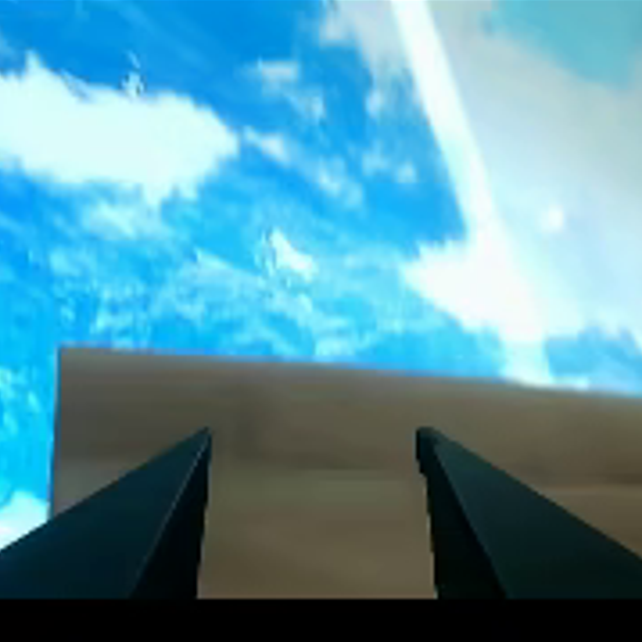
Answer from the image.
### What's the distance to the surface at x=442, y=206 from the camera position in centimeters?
44.5 centimeters

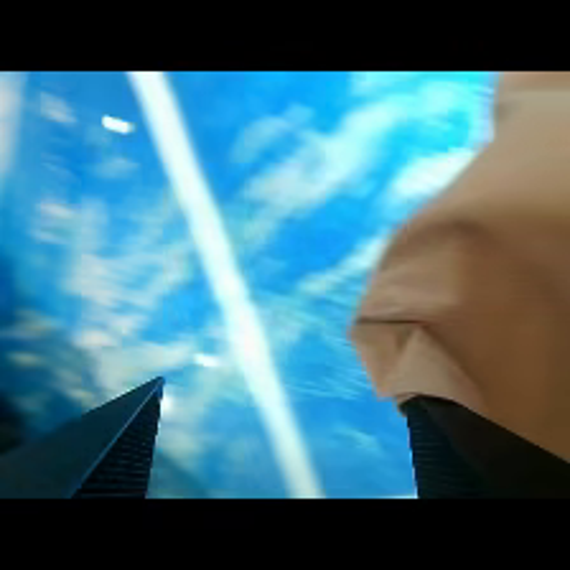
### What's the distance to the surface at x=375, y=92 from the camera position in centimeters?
30.9 centimeters

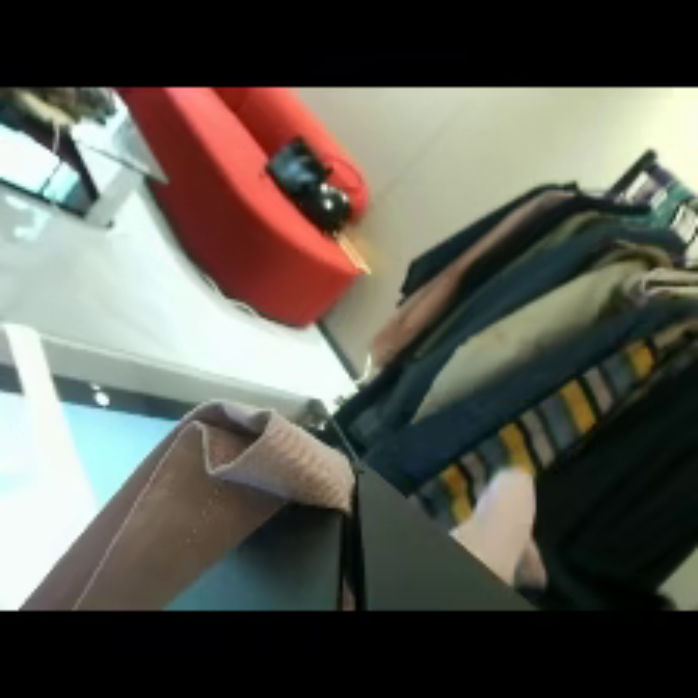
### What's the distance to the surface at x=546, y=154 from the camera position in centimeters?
194.7 centimeters

